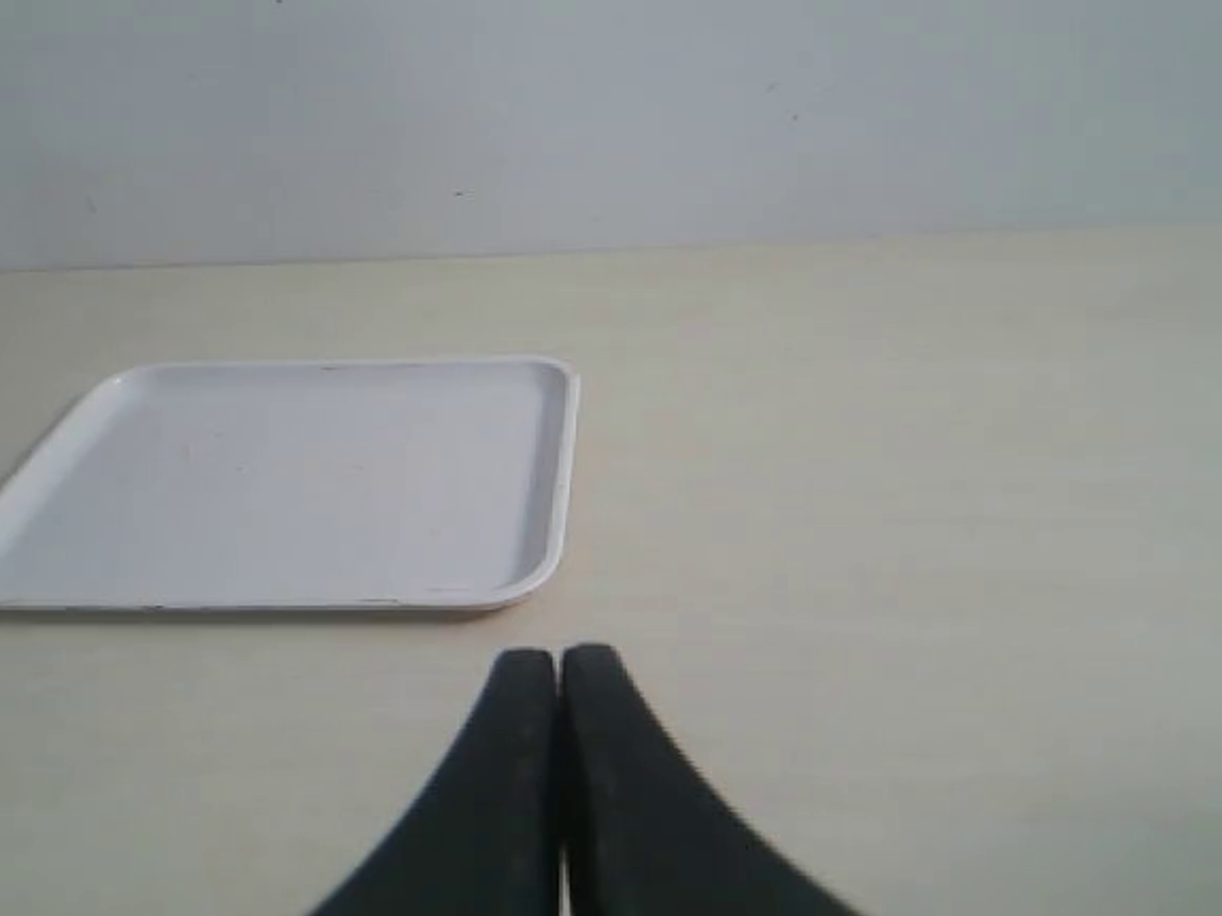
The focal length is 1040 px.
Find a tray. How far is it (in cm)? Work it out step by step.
Pixel: (277, 487)
Opposite edges: (7, 483), (568, 483)
Size in pixels = 568 − 7 = 561 px
Actual size ≈ 25.9 cm
Depth = focal length × actual size / size in pixels = 1040 × 25.9 / 561 = 48.0 cm
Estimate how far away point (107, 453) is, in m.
0.509
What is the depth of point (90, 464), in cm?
50.2
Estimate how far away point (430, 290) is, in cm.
65.2
